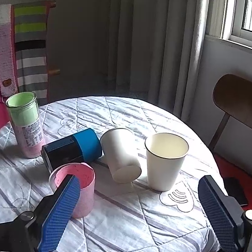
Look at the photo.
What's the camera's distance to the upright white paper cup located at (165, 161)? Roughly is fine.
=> Approximately 11in.
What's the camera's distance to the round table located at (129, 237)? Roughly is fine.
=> Approximately 9in.
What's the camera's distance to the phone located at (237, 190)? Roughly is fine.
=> Approximately 24in.
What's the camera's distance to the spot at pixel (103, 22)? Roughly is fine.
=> Approximately 56in.
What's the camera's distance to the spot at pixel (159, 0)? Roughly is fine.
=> Approximately 32in.
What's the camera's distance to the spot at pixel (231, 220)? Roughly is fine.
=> Approximately 3in.
